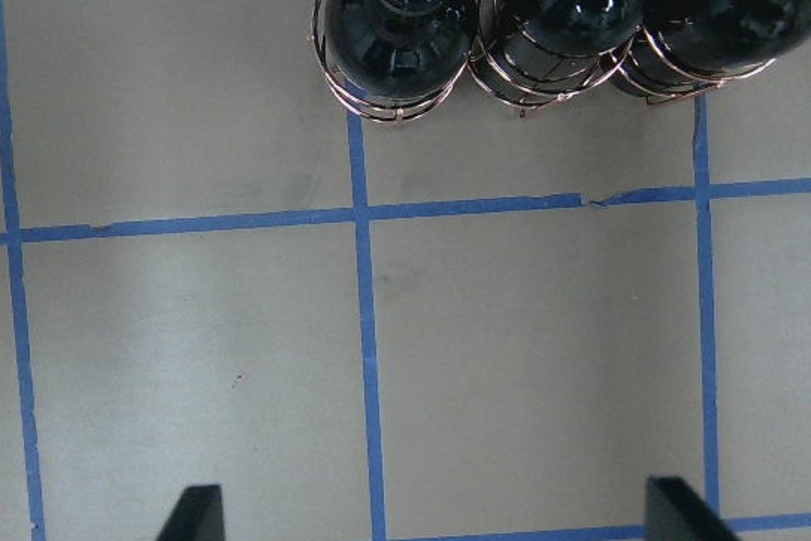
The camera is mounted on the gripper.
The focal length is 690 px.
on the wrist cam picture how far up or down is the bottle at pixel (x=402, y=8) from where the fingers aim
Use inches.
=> Shift 5.2 inches up to line up.
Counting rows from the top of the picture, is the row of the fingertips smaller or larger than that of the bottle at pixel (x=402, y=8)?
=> The row number is larger for the fingertips.
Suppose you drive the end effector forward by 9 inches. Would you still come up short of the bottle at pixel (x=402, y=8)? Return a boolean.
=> False
